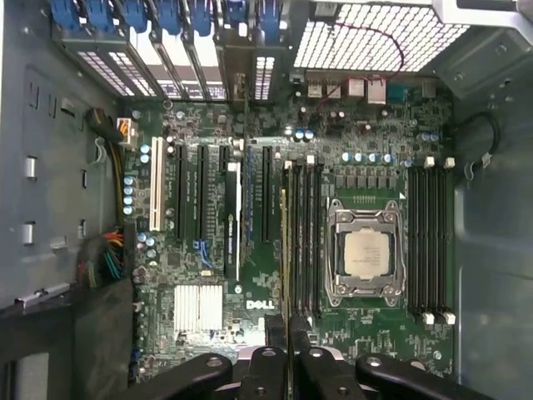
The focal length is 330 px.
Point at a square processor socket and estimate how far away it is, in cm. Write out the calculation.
Position in the image: (365, 267)
Opposite edges: (365, 210), (365, 296)
Size in the image = 296 - 210 = 86 px
True size ≈ 8.2 cm
Distance = focal length * true size / size in the image = 330 * 8.2 / 86 = 31.5 cm
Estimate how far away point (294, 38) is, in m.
0.238
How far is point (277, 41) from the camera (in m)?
0.210
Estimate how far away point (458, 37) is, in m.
0.233
